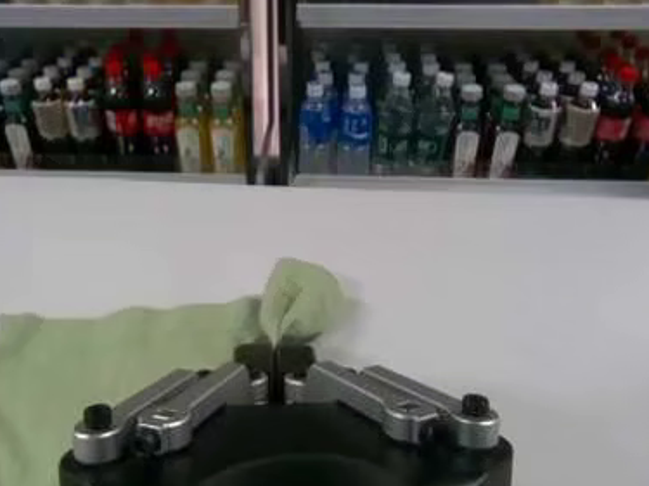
I want to know how far the spot at (481, 128) is from the camera. (in centimetres) Format: JSON
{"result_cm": 115.7}
From the camera, how far is the spot at (466, 78)? (in centimetres) Format: JSON
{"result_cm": 116.4}
What's the camera's distance to the spot at (594, 194)? (in centimetres) Format: JSON
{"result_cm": 112.2}
Please report the distance between the lens and the spot at (558, 76). (in centimetres) Format: JSON
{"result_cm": 119.2}
What depth does the camera see the spot at (613, 331) at? (in centimetres) Format: JSON
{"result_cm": 38.8}
